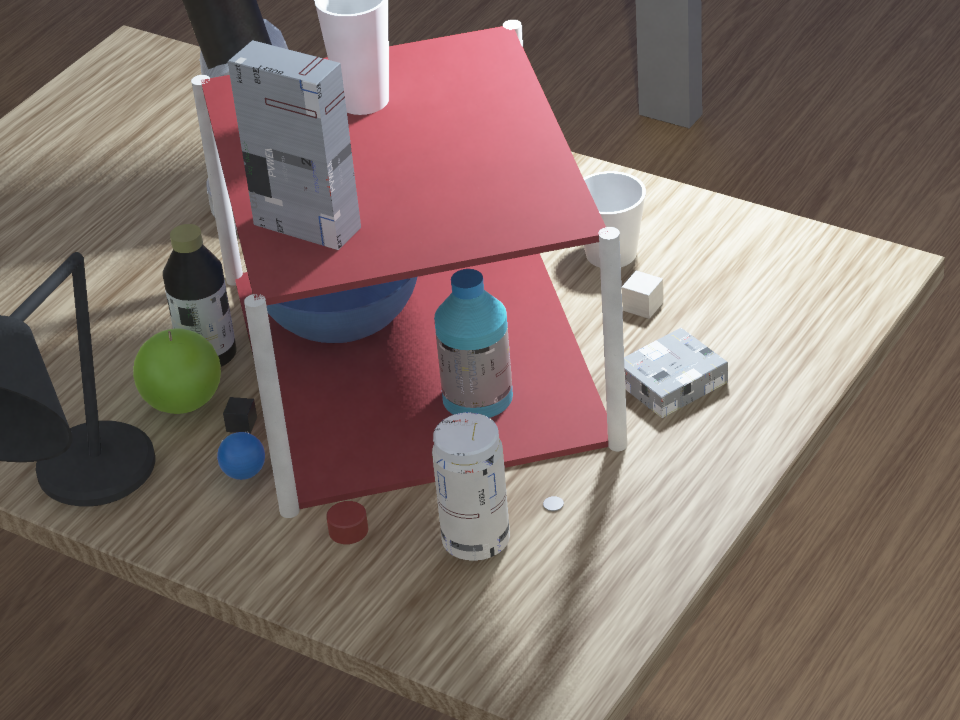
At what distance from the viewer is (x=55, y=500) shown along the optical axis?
214.4 cm

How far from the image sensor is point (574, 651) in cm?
194.9

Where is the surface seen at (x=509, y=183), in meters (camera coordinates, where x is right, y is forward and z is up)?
(0.026, 2.063, 0.159)

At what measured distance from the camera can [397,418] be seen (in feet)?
7.182

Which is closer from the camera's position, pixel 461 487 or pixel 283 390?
pixel 461 487

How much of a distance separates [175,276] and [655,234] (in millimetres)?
515

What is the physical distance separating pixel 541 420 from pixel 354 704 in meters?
0.937

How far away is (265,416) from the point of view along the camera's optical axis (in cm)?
202.9

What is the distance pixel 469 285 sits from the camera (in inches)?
82.96

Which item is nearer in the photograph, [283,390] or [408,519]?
[408,519]

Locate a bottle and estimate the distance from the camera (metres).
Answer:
(198, 291), 2.217 metres

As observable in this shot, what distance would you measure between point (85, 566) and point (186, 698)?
310mm

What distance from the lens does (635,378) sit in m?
2.183

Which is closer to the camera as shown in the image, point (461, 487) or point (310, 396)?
point (461, 487)

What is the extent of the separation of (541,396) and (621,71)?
6.641 ft

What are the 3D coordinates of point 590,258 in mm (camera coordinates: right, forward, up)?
(114, 2365, 104)

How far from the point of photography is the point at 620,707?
1.908 m

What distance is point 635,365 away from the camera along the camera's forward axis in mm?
2196

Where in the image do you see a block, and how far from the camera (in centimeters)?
[240,415], 218.5 centimeters
